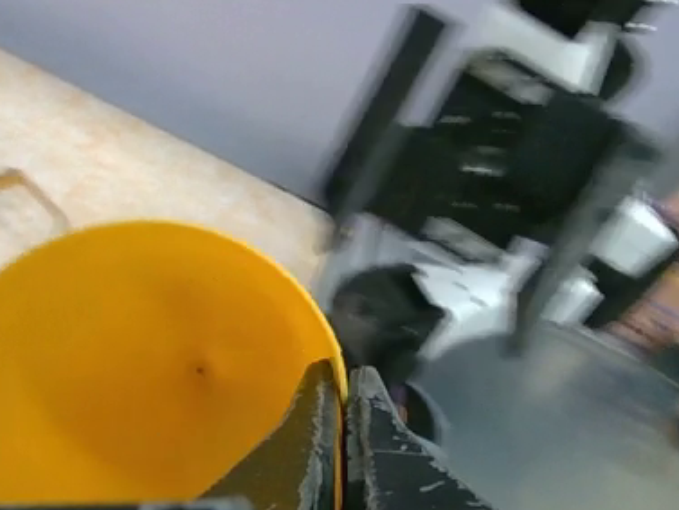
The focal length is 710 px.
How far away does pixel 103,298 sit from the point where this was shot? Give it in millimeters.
167 mm.

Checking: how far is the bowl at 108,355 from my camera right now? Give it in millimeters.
170 mm.

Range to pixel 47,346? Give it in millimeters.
163 mm.

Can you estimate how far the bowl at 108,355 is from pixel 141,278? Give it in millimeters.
21 mm.

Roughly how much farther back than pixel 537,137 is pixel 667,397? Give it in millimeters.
545 mm.

